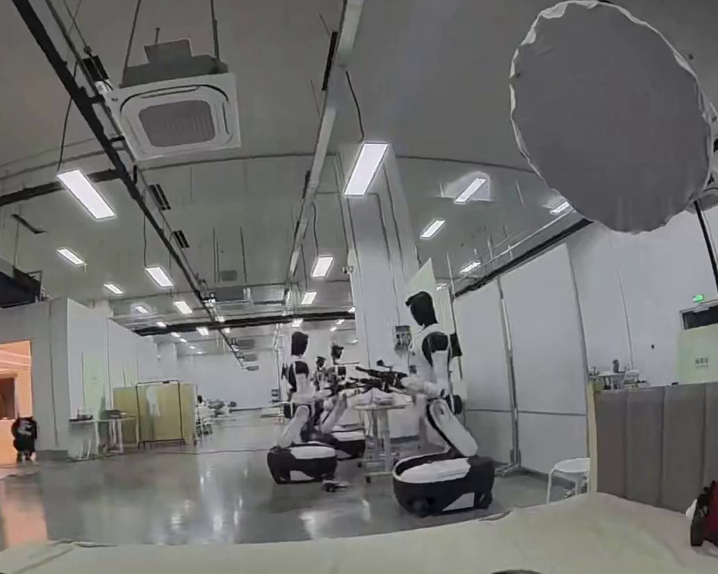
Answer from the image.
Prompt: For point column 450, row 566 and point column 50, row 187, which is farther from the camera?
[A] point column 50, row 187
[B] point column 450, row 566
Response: A

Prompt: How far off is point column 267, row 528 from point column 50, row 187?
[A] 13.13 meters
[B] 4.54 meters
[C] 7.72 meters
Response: B

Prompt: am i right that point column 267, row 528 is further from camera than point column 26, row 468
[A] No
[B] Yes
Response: A

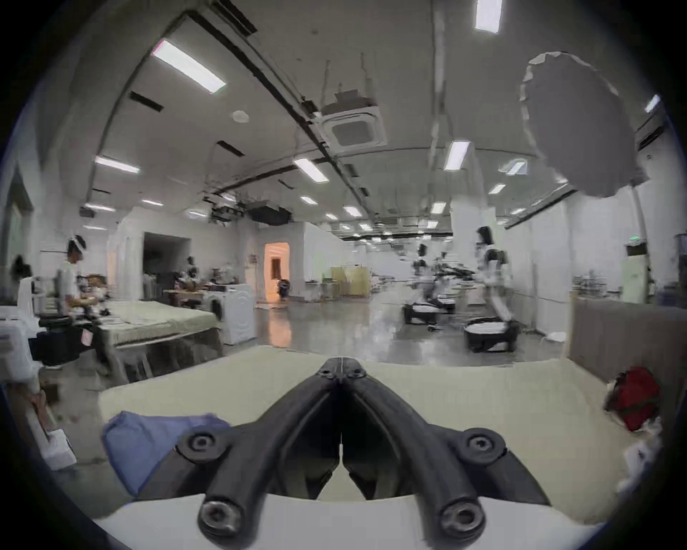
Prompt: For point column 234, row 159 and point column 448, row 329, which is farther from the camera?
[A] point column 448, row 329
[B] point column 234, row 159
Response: B

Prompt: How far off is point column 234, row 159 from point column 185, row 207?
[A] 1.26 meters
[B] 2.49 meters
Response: B

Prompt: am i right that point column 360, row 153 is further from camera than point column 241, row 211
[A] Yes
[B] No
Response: B

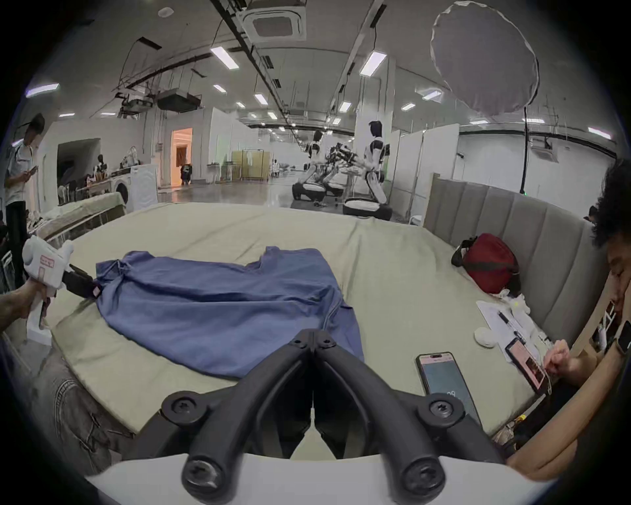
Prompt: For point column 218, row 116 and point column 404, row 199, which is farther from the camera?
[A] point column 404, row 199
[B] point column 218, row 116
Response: B

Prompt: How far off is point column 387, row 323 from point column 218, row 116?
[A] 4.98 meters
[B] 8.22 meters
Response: B

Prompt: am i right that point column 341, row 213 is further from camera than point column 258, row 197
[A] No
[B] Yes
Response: A

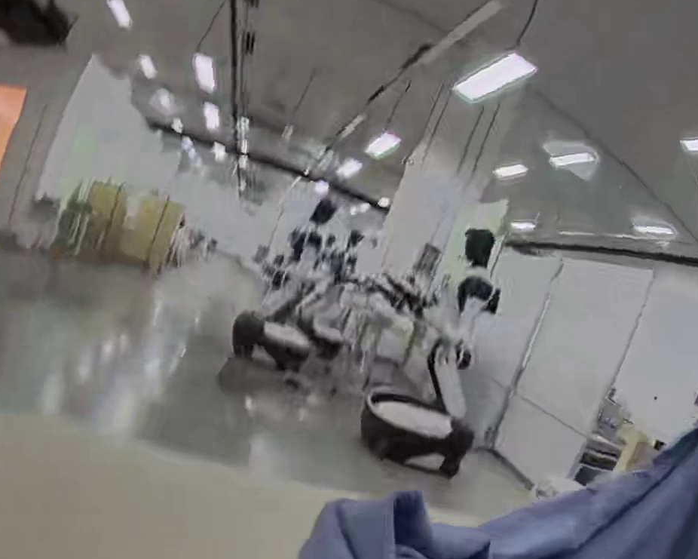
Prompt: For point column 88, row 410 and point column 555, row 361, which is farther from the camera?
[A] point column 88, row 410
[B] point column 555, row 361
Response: B

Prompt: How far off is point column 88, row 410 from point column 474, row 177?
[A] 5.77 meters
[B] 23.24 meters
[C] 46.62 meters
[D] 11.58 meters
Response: A

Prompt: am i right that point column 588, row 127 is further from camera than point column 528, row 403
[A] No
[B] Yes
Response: B

